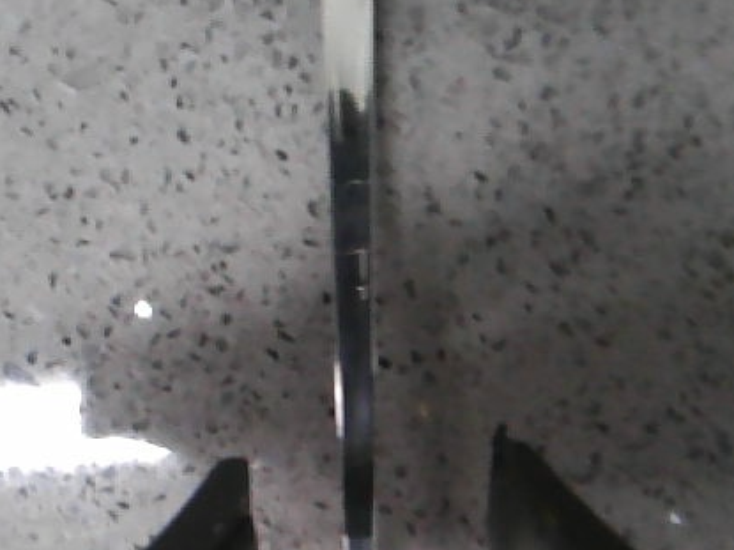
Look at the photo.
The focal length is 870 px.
The distance between the lens and the surface at [731, 412] is 15.0 cm.
The estimated depth of the surface at [312, 398] from the camera is 14.8 cm.
The photo places the surface at [671, 239] at a depth of 14.6 cm.
The actual distance between the surface at [133, 91] and the surface at [345, 221] is close to 4.1 cm.
The surface at [345, 221] lies at roughly 14.4 cm from the camera.
From the viewpoint of this photo, the surface at [695, 7] is 14.2 cm away.
In camera coordinates, the surface at [133, 91] has a depth of 14.2 cm.
